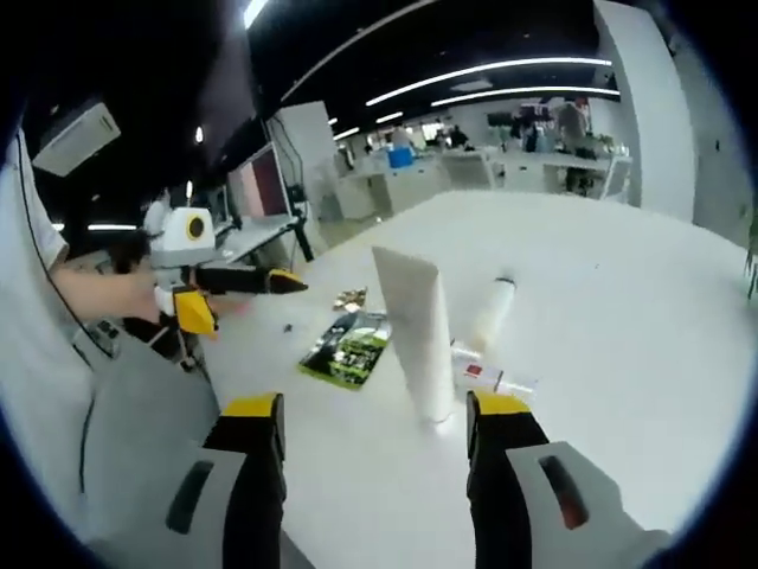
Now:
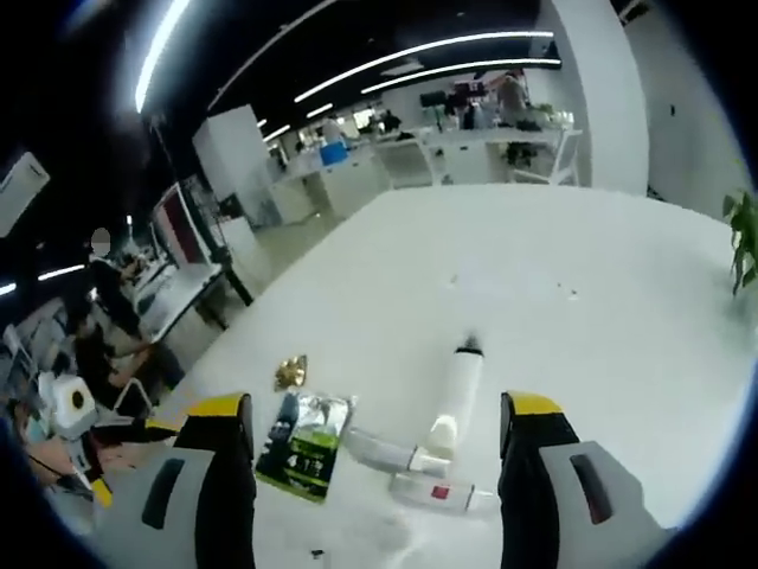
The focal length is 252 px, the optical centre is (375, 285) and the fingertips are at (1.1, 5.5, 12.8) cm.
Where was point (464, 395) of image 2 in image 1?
[498, 304]
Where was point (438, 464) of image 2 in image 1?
[472, 356]
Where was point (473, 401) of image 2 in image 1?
[505, 314]
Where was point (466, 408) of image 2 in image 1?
[498, 313]
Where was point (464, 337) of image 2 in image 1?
[501, 272]
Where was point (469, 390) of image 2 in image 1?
[503, 305]
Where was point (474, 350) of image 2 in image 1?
[509, 280]
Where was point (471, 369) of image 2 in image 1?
[506, 292]
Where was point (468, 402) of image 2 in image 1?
[500, 309]
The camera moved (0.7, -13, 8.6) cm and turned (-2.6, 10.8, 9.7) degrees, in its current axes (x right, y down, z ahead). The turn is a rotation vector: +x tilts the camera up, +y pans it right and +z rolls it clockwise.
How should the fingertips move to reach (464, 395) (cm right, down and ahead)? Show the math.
Same point in image 1: (498, 304)
Lens distortion: too large to triangulate
Estimated depth ≈ 24.4 cm
Right of the camera ≈ 9.8 cm
Down from the camera ≈ 11.9 cm
Offset = (right, down, depth) - fingertips = (9.8, 11.9, 24.4) - (1.1, 5.5, 12.8) = (8.7, 6.4, 11.6) cm
Would the fingertips close on that exact spot? no
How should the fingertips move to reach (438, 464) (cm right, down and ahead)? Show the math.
Same point in image 1: (472, 356)
Lens distortion: too large to triangulate
Estimated depth ≈ 19.6 cm
Right of the camera ≈ 6.2 cm
Down from the camera ≈ 17.5 cm
Offset = (right, down, depth) - fingertips = (6.2, 17.5, 19.6) - (1.1, 5.5, 12.8) = (5.1, 12.0, 6.8) cm
Would the fingertips close on that exact spot? no
